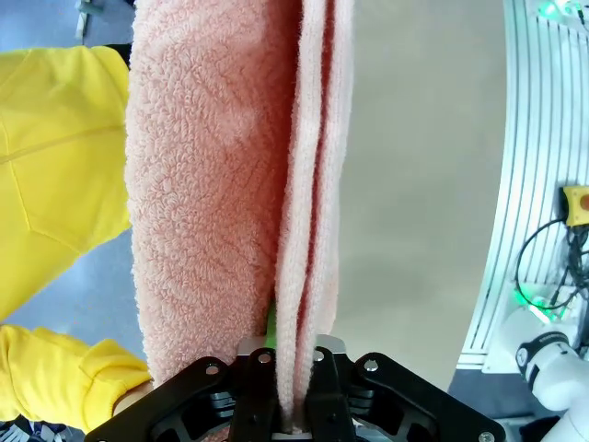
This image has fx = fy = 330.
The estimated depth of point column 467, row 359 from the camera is 68 cm.
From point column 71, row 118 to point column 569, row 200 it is 90 cm.
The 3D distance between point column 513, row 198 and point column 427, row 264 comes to 27 cm.
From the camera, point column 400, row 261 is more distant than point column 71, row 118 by 13 cm.
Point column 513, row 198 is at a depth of 58 cm.
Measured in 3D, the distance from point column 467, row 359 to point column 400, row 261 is 40 cm.
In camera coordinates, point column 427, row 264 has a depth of 51 cm.
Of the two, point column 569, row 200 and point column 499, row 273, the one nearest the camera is point column 569, row 200.
